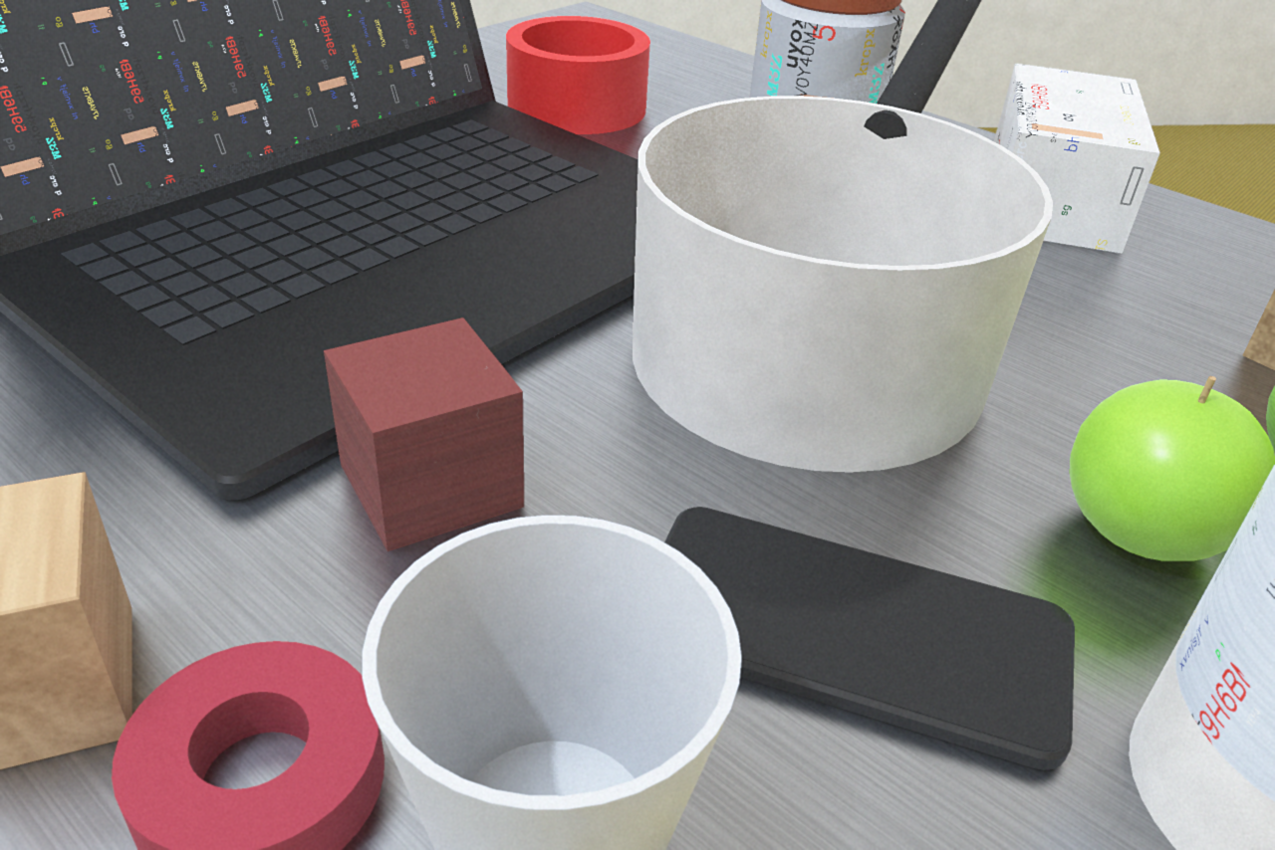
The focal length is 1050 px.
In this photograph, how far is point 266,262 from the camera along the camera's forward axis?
513mm

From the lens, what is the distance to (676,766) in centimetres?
22.0

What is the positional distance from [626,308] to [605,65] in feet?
0.750

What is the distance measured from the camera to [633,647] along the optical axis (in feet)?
0.950

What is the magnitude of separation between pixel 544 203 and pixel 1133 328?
316mm

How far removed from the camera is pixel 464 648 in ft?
0.930

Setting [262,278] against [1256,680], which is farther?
[262,278]

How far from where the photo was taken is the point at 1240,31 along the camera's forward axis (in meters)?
2.963

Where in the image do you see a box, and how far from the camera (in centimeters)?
(1082,150), 57.2 centimeters

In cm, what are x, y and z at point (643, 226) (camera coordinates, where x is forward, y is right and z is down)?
(42.7, 0.3, -8.1)

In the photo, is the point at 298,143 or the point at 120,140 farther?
the point at 298,143

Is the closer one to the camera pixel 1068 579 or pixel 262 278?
pixel 1068 579

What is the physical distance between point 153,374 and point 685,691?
0.928 feet

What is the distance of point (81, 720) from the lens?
11.80 inches

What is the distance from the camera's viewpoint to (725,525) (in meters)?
0.387

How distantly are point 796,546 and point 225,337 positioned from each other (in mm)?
264

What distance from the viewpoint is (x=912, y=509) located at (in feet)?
1.355

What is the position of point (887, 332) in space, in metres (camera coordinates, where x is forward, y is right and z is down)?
(0.386, 0.092, -0.034)
